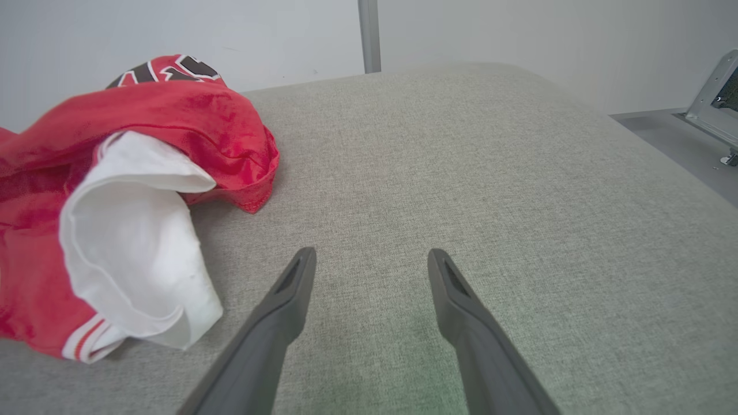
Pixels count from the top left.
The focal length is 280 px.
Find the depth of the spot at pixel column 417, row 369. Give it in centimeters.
12.5cm
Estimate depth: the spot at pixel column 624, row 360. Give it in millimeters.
121mm
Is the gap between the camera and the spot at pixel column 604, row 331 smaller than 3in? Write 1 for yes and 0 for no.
0
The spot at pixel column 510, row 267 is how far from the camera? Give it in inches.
6.1in
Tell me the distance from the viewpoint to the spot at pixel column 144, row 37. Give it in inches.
19.5in
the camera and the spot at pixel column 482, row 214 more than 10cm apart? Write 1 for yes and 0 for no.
1
